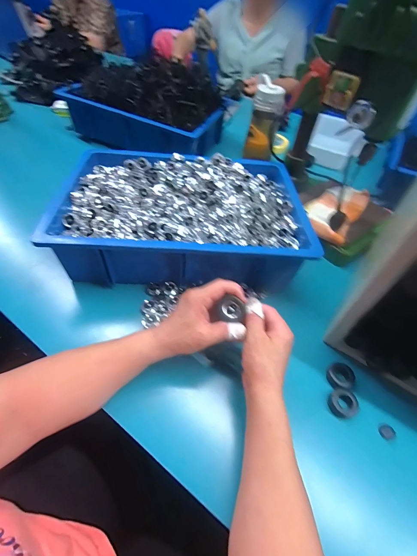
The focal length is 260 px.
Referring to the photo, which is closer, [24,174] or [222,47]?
[24,174]

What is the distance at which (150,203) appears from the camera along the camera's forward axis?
0.52 metres

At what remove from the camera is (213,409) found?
0.37 m

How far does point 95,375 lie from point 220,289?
0.19 m

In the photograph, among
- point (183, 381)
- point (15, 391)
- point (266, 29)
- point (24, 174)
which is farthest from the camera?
point (266, 29)

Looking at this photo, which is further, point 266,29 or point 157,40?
point 157,40

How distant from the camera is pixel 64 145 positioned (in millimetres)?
985

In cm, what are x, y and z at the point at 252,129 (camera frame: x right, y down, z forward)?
(13.0, -44.1, 78.2)

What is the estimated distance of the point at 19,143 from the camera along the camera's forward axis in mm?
967

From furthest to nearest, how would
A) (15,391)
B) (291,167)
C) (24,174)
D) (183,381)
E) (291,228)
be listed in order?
1. (24,174)
2. (291,167)
3. (291,228)
4. (183,381)
5. (15,391)

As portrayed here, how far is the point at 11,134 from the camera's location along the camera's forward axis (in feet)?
3.12

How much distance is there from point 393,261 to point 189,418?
0.32 metres

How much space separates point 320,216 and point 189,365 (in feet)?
1.33

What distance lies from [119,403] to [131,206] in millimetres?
340

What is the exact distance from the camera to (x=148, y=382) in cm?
37.4

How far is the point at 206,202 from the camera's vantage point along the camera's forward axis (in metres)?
0.51

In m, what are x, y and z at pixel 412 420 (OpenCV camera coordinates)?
(0.290, 0.203, 0.373)

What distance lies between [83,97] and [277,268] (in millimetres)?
803

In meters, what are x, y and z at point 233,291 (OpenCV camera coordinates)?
(0.033, 0.019, 0.354)

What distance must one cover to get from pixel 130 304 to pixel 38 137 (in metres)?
0.91

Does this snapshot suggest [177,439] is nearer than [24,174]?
Yes

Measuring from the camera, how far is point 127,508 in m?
0.44

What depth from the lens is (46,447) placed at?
0.44 m
